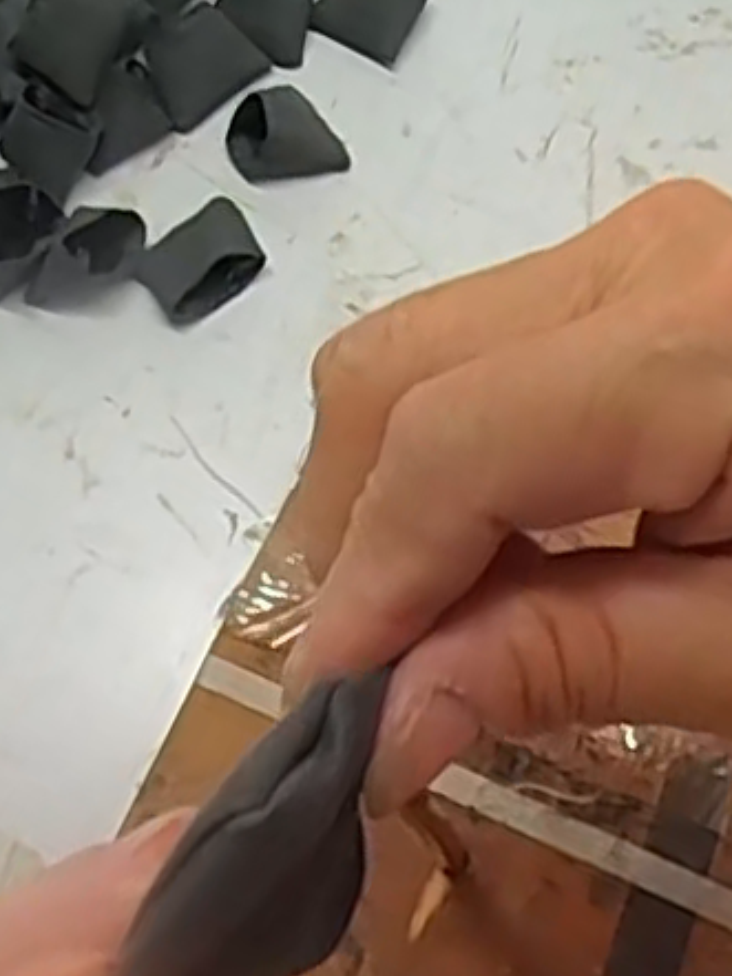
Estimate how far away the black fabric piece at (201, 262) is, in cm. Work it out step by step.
Opposite edges: (154, 300), (251, 228)
Real span ≈ 4.2 cm
Apparent span = √((251 - 154)² + (300 - 228)²) = 121 px
Focal length ≈ 1260 px
Depth = focal length · real span / apparent span = 1260 · 4.2 / 121 = 43.7 cm
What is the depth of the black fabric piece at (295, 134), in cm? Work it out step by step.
Opposite edges: (225, 145), (344, 145)
Real span ≈ 4.4 cm
Apparent span = 344 - 225 = 119 px
Depth = focal length · real span / apparent span = 1260 · 4.4 / 119 = 46.6 cm
